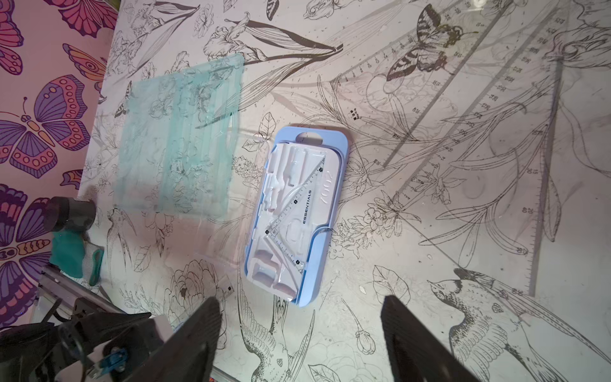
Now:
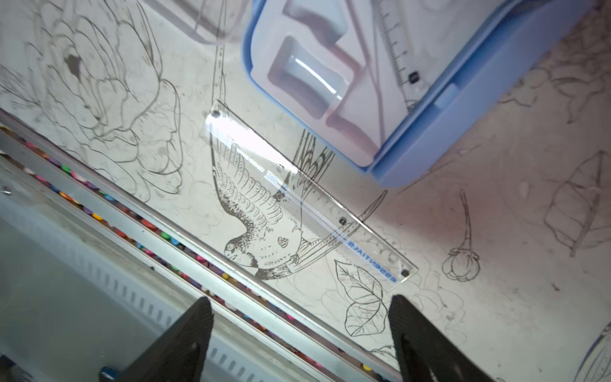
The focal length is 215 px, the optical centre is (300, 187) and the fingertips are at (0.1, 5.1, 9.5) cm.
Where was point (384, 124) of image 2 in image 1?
[295, 281]
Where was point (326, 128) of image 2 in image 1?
[274, 290]
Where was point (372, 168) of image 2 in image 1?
[297, 301]
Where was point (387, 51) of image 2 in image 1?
[286, 256]
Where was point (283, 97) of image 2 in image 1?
[257, 283]
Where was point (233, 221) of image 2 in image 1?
[253, 357]
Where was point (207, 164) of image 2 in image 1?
[237, 323]
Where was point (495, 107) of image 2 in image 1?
[332, 261]
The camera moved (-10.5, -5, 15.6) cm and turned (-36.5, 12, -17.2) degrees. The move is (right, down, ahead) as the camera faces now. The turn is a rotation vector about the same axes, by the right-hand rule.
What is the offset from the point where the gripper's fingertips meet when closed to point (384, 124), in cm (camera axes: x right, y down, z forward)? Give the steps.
Match in image 1: (295, 281)
Lens distortion: small
Corrected for the turn = (295, 281) rotated by (36.5, -12, 17.2) degrees = (243, 127)
Disparity in x = 243 - 384 = -141 px
Pixels from centre = 243 - 300 = -57 px
Depth = (focal length · move right - pixels from centre · move ahead) / disparity = (215 · (-10.5) - (-57) · 15.6) / (-141) = (-2257.5 - (-889.2)) / (-141) = -1368.3 / (-141) = 9.7 cm
Right of the camera = (x - centre x) · depth / focal length = (384 - 300) · 9.7 / 215 = 3.8 cm
Down from the camera = (y - centre y) · depth / focal length = (124 - 187) · 9.7 / 215 = -2.8 cm
Offset = (right, down, depth) - fingertips = (3.8, -2.8, 9.7) - (0.1, 5.1, 9.5) = (3.7, -7.9, 0.2) cm
Between the fingers? no
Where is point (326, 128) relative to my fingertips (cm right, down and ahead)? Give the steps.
Match in image 1: (274, 290)
Lens distortion: small
Corrected for the turn = (274, 290) rotated by (36.5, -12, 17.2) degrees = (221, 130)
Disparity in x = 221 - 326 = -105 px
Pixels from centre = 221 - 300 = -79 px
Depth = (focal length · move right - pixels from centre · move ahead) / disparity = (215 · (-10.5) - (-79) · 15.6) / (-105) = (-2257.5 - (-1232.4)) / (-105) = -1025.1 / (-105) = 9.8 cm
Right of the camera ≈ 1.2 cm
Down from the camera ≈ -2.5 cm
Offset = (right, down, depth) - fingertips = (1.2, -2.5, 9.8) - (0.1, 5.1, 9.5) = (1.1, -7.6, 0.3) cm
Between the fingers? no
